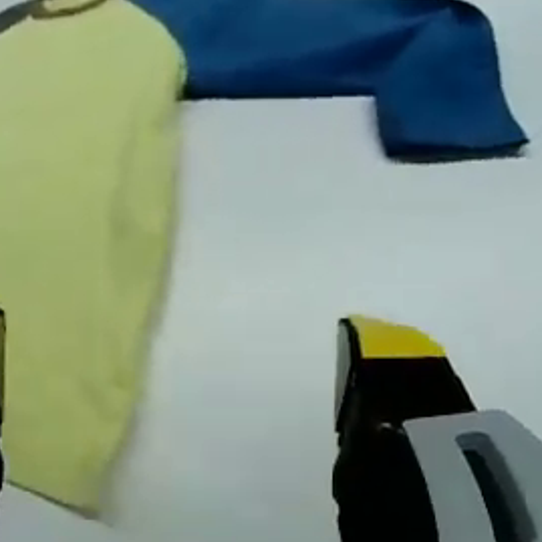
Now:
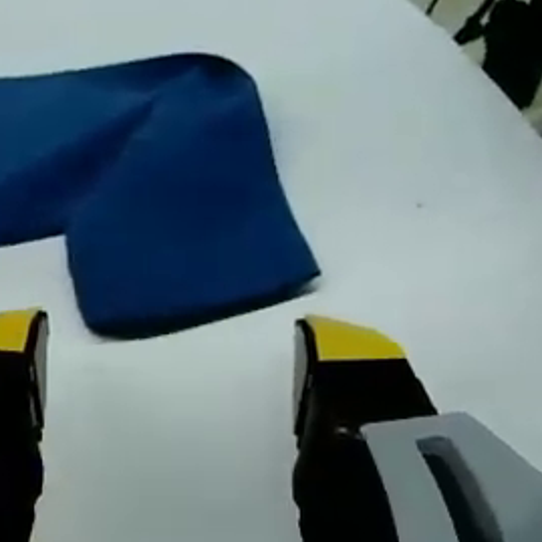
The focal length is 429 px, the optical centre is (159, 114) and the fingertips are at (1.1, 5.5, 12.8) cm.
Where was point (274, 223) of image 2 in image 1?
[500, 109]
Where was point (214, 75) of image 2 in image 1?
[462, 15]
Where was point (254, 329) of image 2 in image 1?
[491, 170]
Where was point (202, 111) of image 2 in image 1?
[456, 36]
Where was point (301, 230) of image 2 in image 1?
[517, 116]
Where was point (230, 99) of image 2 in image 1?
[474, 32]
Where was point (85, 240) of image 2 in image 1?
[384, 96]
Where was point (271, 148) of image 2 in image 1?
[498, 64]
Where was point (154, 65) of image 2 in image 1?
[414, 0]
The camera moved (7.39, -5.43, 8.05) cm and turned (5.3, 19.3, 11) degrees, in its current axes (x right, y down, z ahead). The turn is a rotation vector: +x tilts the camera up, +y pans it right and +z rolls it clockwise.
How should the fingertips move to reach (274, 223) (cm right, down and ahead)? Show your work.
Match in image 1: (500, 109)
Lens distortion: too large to triangulate
Depth: about 15.7 cm
Right of the camera: about 4.4 cm
Down from the camera: about 4.2 cm
Offset = (right, down, depth) - fingertips = (4.4, 4.2, 15.7) - (1.1, 5.5, 12.8) = (3.3, -1.3, 2.9) cm
Is that point where the fingertips would close? no
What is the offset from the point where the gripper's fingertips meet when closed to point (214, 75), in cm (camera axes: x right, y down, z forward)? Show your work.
Match in image 1: (462, 15)
Lens distortion: too large to triangulate
Depth: about 21.0 cm
Right of the camera = (x - centre x) * depth / focal length = (214 - 159) * 21.0 / 429 = 2.7 cm
Down from the camera = (y - centre y) * depth / focal length = (75 - 114) * 21.0 / 429 = -1.9 cm
Offset = (right, down, depth) - fingertips = (2.7, -1.9, 21.0) - (1.1, 5.5, 12.8) = (1.6, -7.4, 8.2) cm
Is that point where the fingertips would close? no
